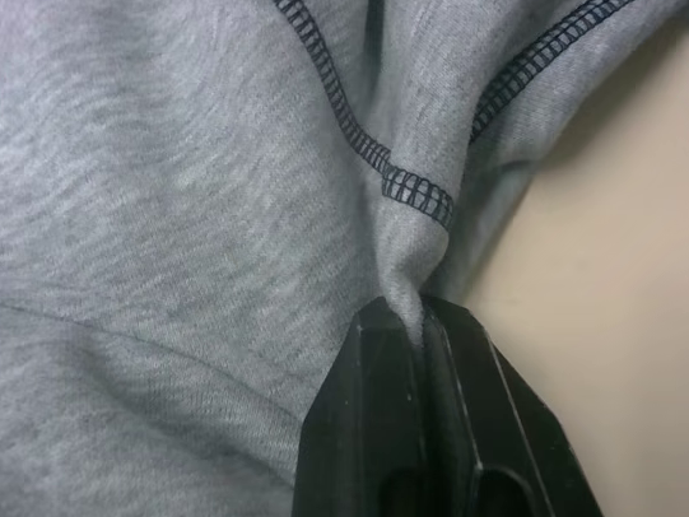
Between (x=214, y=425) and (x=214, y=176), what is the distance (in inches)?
1.86

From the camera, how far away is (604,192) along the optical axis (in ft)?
0.341

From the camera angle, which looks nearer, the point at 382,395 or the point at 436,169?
the point at 382,395

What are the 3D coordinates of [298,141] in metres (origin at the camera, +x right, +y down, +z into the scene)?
(-0.009, -0.022, 0.098)

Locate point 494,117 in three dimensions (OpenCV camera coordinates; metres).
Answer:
(0.029, -0.028, 0.099)

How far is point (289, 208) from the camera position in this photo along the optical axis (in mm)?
95

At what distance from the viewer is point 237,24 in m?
0.103

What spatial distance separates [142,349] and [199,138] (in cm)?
4.3

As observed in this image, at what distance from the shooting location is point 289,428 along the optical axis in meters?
0.083

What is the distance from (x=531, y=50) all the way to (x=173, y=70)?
0.237ft

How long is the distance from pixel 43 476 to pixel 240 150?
0.213ft

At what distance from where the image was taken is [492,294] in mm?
105

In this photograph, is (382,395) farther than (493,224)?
No

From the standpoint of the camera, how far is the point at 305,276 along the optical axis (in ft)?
0.305

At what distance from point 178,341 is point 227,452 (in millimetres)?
22

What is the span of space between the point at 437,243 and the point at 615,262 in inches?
1.58

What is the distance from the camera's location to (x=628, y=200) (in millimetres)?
104

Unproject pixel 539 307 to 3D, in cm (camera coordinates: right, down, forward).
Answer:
(4.0, 1.0, 10.3)

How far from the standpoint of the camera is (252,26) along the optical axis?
102 mm

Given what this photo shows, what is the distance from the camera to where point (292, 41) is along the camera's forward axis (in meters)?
0.101
